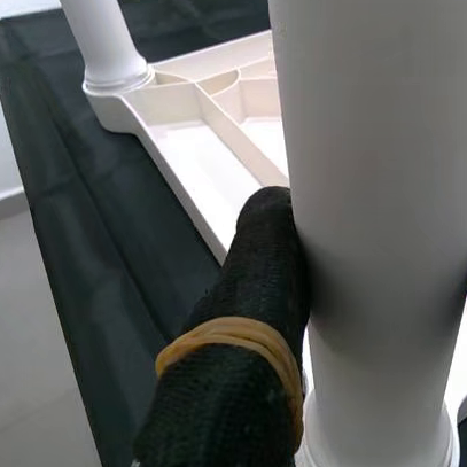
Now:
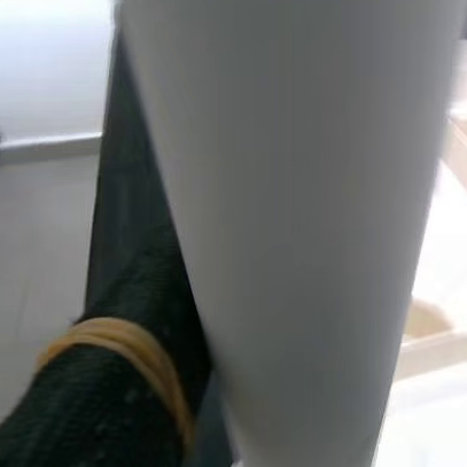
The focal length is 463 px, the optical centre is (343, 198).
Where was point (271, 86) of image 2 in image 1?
out of view
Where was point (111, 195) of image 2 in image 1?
[39, 212]
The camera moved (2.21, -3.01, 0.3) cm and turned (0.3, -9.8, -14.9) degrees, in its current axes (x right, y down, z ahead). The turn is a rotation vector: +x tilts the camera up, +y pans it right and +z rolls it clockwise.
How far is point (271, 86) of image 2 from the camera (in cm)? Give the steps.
In image 1: out of view, so can't triangulate
Estimated depth ≈ 4.8 cm
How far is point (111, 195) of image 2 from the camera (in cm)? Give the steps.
In image 1: (39, 212)
Lens distortion: small
With the camera's turn undone = (39, 212) rotated by (-0.3, 9.8, 14.9) degrees = (147, 151)
Shift in y = 151 − 195 = -44 px
Pixels from centre = 151 − 198 = -47 px
Depth = (focal length × move down − pixels from centre × move ahead) ÷ shift = (463 × (-3.01) − (-47) × 0.3) ÷ (-44) = (-1393.63 − (-14.1)) ÷ (-44) = -1379.53 ÷ (-44) = 31.4 cm
